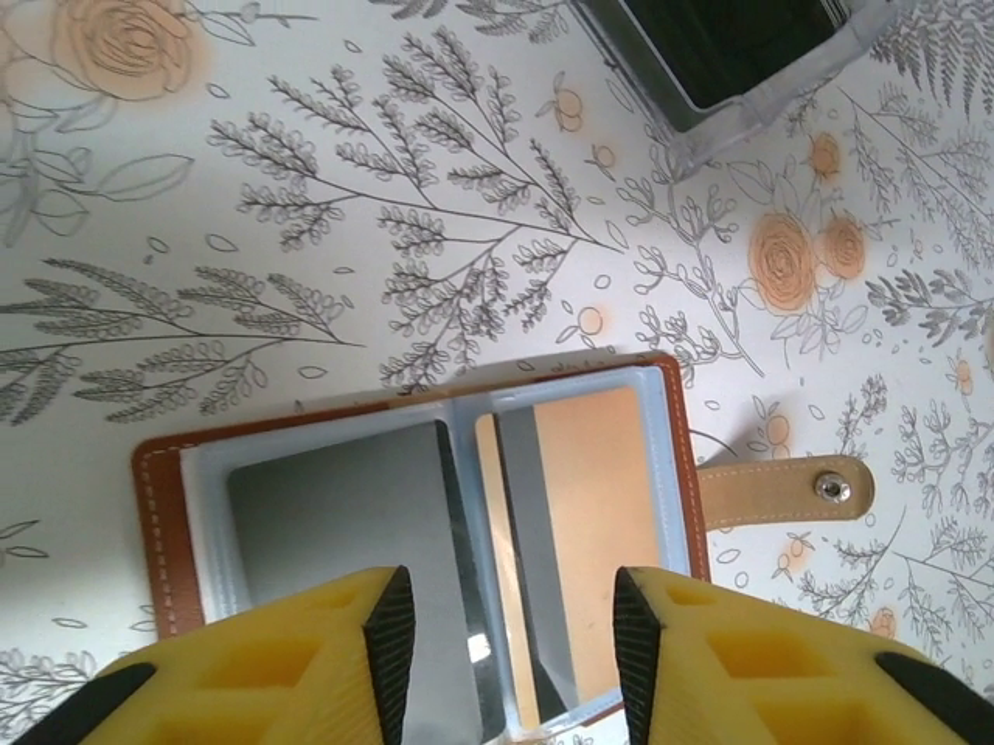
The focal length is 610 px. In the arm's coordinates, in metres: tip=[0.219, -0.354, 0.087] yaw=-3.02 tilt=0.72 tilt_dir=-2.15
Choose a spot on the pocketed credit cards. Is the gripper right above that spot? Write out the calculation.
Pocketed credit cards: at (336, 497)
Spot straight below the gripper: (389, 534)
Error right in the picture ≈ -0.013 m
Error up in the picture ≈ 0.010 m
Picture right, in the arm's axes = (cos(yaw), sin(yaw)) = (cos(-3.02), sin(-3.02)) = (-0.993, -0.121)
Picture up, in the arm's axes = (-sin(yaw), cos(yaw)) = (0.121, -0.993)
Move = error right · picture right + error up · picture up = -0.013 · (-0.993, -0.121) + 0.010 · (0.121, -0.993) = (0.014, -0.008) m
Target = tip + move = (0.219, -0.354) + (0.014, -0.008) = (0.233, -0.362) m
Distance to move = √(0.014² + (-0.008)²) = 0.016 m
Lined up (within 0.02 m)? 0.016 < 0.02, so yes
